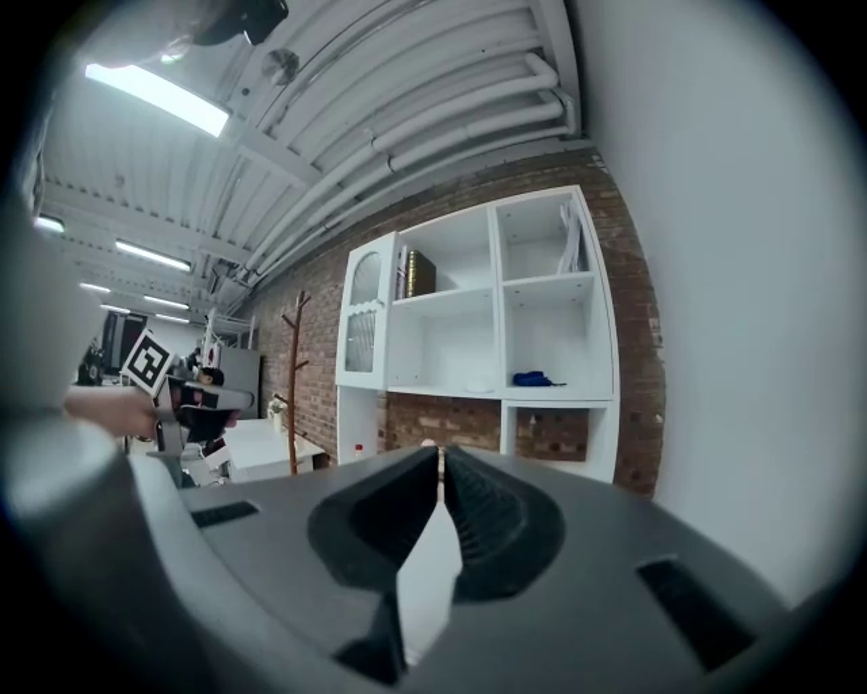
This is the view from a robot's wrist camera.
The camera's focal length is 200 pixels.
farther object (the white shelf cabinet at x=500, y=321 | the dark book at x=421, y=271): the dark book
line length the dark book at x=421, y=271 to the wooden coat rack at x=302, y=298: 67.5 centimeters
